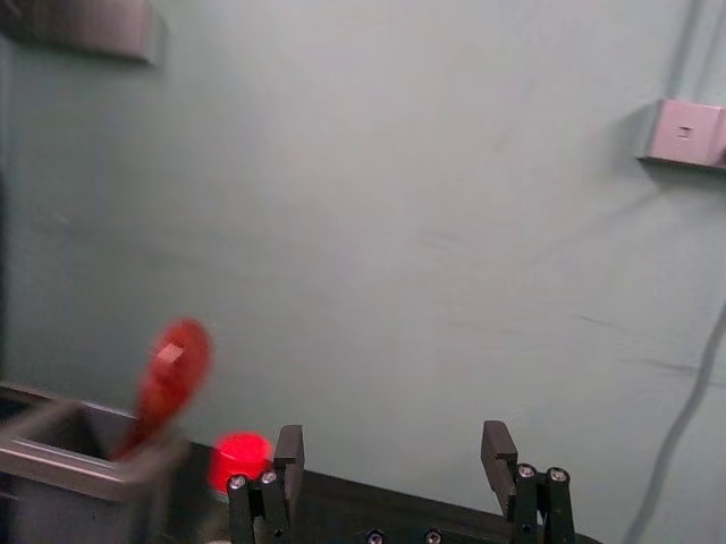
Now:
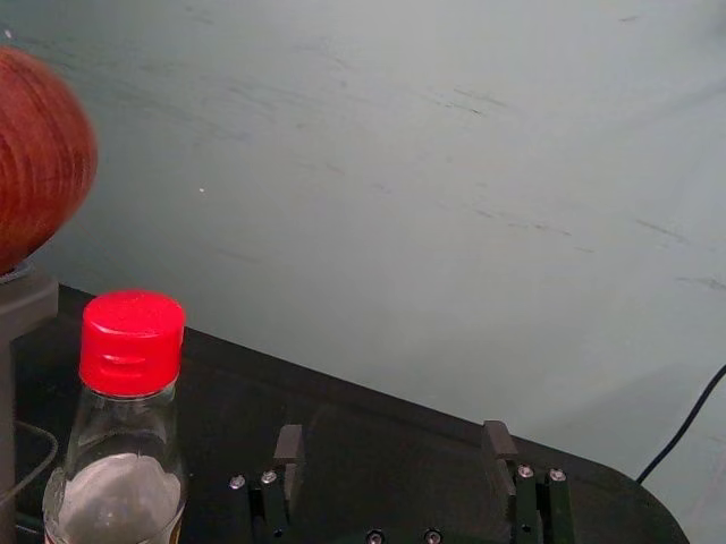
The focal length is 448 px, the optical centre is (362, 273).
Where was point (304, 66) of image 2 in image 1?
[298, 220]
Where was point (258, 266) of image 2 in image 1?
[267, 385]
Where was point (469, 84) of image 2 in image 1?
[428, 224]
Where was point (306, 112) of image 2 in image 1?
[301, 254]
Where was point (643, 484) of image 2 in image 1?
out of view
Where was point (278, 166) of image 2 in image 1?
[280, 298]
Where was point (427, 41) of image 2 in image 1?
[392, 195]
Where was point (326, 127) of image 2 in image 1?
[318, 265]
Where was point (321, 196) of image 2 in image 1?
[318, 320]
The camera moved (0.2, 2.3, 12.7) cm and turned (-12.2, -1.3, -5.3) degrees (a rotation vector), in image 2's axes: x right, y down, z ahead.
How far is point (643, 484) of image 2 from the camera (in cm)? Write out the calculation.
In image 1: out of view, so can't triangulate
Depth: about 75.1 cm
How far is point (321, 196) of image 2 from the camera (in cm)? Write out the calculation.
In image 1: (318, 320)
Lens distortion: small
Corrected for the turn = (318, 320) rotated by (12.2, 1.3, 5.3) degrees = (328, 221)
Parallax in y = 221 - 196 = 25 px
Pixels from centre = 221 - 273 = -52 px
Depth = (focal length * move down - pixels from centre * move ahead) / parallax = (448 * 2.3 - (-52) * 12.7) / 25 = (1030.4 - (-660.4)) / 25 = 1690.8 / 25 = 67.6 cm
